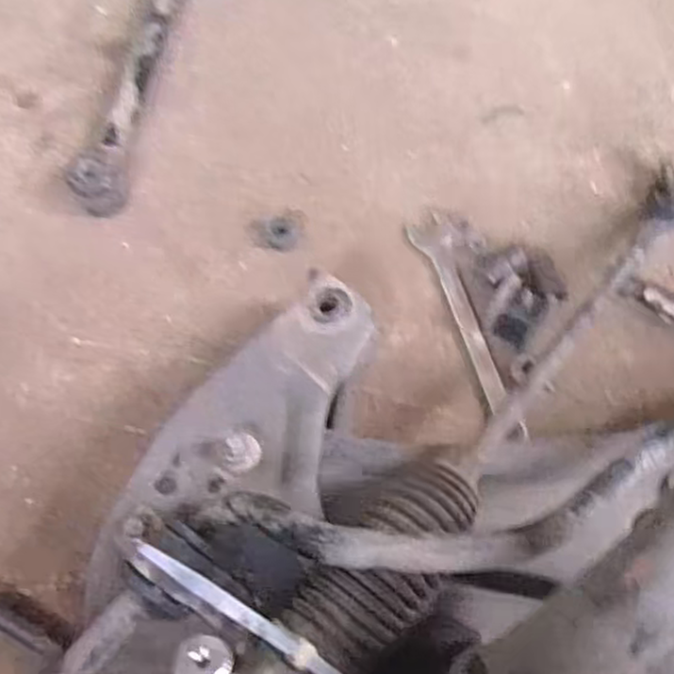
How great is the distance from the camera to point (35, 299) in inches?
23.58

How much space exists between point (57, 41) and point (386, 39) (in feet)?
0.906

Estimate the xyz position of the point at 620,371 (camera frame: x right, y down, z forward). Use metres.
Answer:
(0.215, 0.026, 0.541)

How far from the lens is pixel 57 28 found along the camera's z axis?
704 mm

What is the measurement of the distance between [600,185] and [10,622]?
54.3cm

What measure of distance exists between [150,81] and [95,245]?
5.67 inches

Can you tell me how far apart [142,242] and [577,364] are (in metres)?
0.346

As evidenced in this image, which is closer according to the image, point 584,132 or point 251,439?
point 251,439

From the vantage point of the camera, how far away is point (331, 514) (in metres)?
0.448

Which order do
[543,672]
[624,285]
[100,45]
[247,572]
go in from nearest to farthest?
[543,672] < [247,572] < [624,285] < [100,45]

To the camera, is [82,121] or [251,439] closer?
[251,439]

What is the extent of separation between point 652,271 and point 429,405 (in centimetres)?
21.0

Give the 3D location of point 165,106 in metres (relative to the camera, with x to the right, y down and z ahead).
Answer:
(-0.132, -0.180, 0.650)

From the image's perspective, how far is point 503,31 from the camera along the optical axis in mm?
682

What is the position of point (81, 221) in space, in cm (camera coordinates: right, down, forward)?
(-19.3, -8.5, 62.4)

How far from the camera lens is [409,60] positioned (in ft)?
2.212

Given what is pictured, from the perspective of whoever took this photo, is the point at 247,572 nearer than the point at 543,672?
No

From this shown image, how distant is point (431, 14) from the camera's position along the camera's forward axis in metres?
0.694

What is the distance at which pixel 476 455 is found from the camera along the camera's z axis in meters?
0.444

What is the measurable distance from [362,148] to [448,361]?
0.198 meters

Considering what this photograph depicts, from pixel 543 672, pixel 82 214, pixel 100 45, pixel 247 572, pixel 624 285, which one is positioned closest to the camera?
pixel 543 672

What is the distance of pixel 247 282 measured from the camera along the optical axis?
0.589m

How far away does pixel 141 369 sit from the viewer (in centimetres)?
57.0
